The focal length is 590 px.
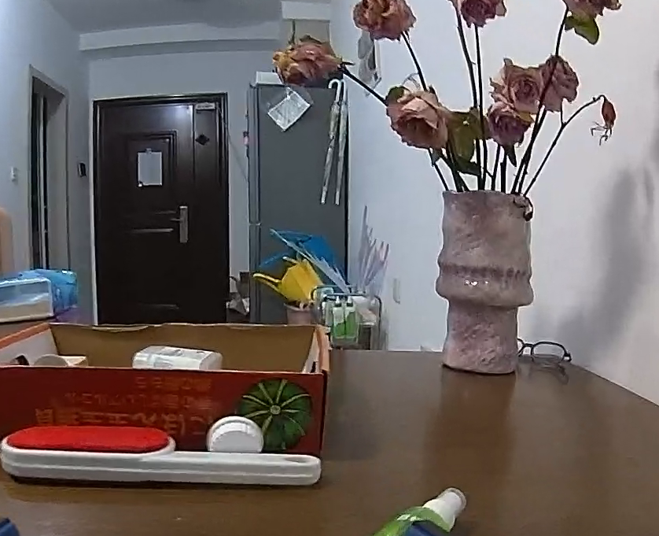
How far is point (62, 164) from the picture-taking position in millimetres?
4138

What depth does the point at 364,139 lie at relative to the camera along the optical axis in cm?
285.1

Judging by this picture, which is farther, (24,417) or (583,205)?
(583,205)

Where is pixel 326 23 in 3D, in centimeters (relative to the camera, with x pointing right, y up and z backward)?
(4.7, 171.8, -385.7)

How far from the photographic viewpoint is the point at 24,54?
3.289 metres

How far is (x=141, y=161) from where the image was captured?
489.1 cm

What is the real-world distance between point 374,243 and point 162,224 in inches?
113.40

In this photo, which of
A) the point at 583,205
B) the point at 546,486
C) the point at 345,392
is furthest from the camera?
the point at 583,205

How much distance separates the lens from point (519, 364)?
0.822 meters

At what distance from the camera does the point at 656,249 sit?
2.234 feet

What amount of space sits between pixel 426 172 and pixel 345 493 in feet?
5.108

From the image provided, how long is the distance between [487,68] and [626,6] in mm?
557

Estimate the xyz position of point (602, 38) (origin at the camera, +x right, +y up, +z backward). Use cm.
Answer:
(42.2, 36.0, -77.0)

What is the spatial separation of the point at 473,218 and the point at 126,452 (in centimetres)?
53.7

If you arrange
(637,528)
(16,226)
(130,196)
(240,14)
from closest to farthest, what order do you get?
(637,528) < (16,226) < (240,14) < (130,196)

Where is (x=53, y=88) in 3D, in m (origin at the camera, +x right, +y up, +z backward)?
(-1.928, 1.407, -3.840)

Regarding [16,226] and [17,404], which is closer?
[17,404]

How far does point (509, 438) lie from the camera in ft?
1.669

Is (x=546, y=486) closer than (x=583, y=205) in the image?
Yes

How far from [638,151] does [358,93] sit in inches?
90.23

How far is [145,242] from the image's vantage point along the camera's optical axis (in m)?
4.929

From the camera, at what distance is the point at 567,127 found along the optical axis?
908mm

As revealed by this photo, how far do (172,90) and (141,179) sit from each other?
0.839 meters
